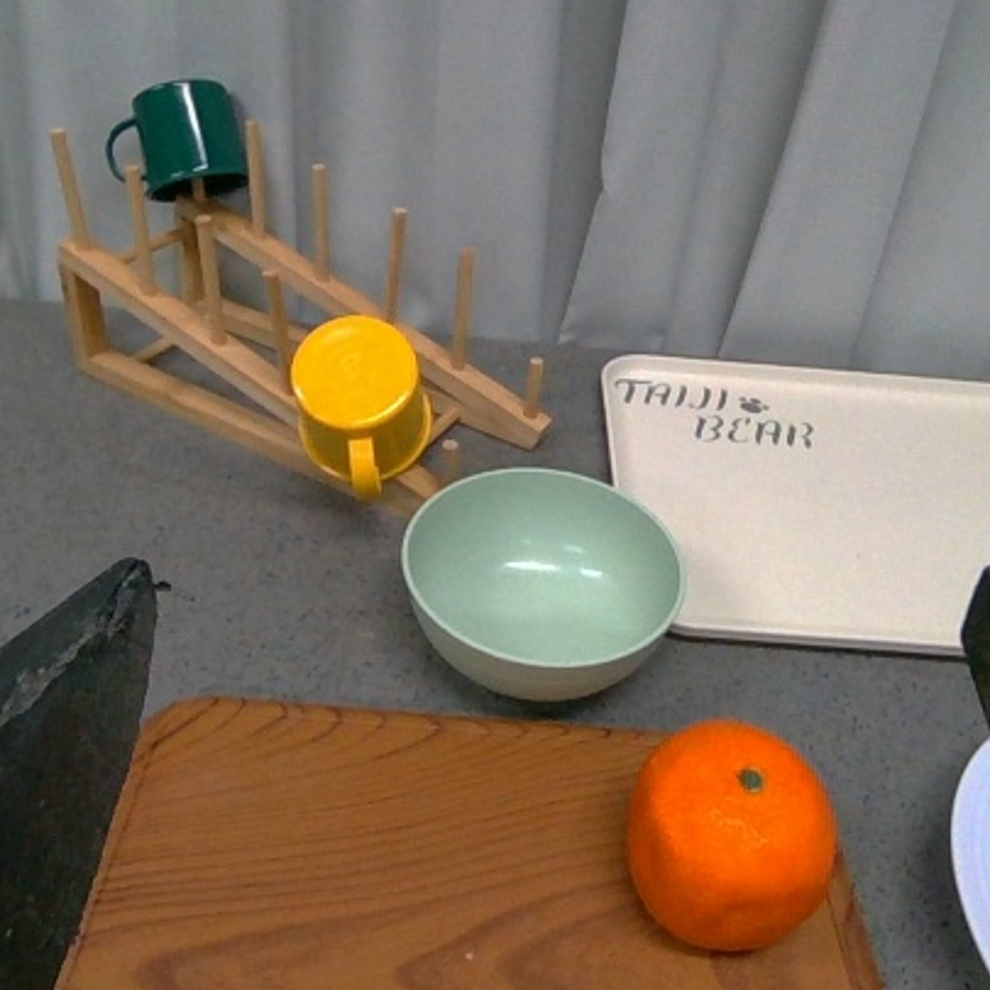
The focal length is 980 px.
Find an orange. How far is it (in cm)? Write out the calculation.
Pixel: (732, 832)
Endpoints: (627, 836), (837, 836)
Apparent size = 837 - 627 = 210 px
Actual size: about 7.3 cm
Depth = focal length * actual size / apparent size = 980 * 7.3 / 210 = 34.1 cm
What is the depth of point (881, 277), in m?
0.724
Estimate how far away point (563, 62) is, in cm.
65.4
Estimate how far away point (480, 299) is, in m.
0.743
